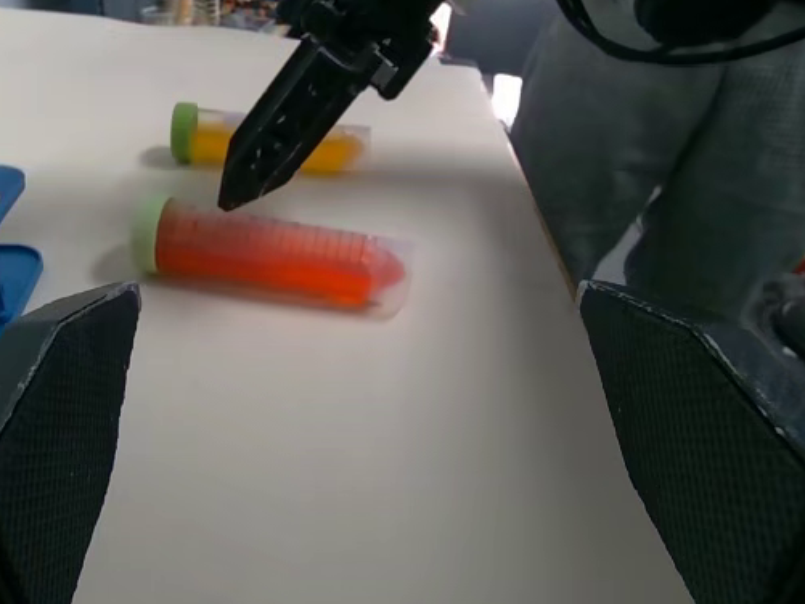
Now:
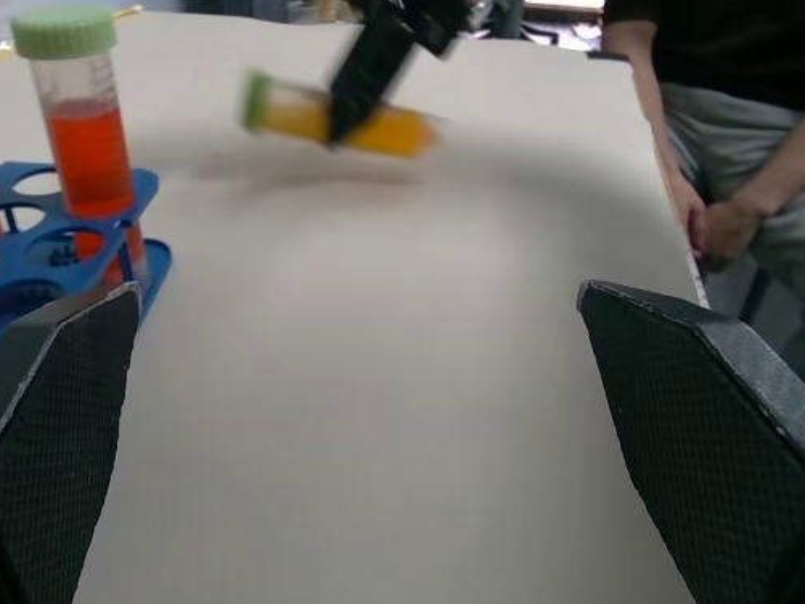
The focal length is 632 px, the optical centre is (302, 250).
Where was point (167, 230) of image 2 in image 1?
[28, 233]
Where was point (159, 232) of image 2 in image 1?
[20, 236]
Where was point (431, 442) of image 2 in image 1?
[341, 435]
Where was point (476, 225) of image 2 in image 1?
[358, 218]
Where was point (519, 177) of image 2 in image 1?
[393, 172]
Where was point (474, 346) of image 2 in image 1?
[372, 335]
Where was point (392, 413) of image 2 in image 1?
[299, 409]
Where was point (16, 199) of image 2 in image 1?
out of view
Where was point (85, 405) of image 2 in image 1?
on the gripper
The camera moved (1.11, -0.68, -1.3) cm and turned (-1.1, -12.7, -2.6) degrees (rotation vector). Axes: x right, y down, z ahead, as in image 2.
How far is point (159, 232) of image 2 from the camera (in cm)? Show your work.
Match in image 1: (20, 236)
Lens distortion: small
With the camera's turn undone = (20, 236) rotated by (1.1, 12.7, 2.6) degrees = (176, 216)
Shift in x = 176 − 159 = 17 px
Pixels from centre = 176 − 302 = -126 px
Depth = (focal length × move right − pixels from centre × move ahead) / shift = (632 × 1.11 − (-126) × (-1.3)) / 17 = (701.52 − 163.8) / 17 = 537.72 / 17 = 31.6 cm
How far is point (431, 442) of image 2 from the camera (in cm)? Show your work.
Match in image 1: (341, 435)
Lens distortion: small
With the camera's turn undone = (341, 435) rotated by (1.1, 12.7, 2.6) degrees = (477, 433)
Shift in x = 477 − 431 = 46 px
Pixels from centre = 477 − 302 = 175 px
Depth = (focal length × move right − pixels from centre × move ahead) / shift = (632 × 1.11 − 175 × (-1.3)) / 46 = (701.52 − (-227.5)) / 46 = 929.02 / 46 = 20.2 cm
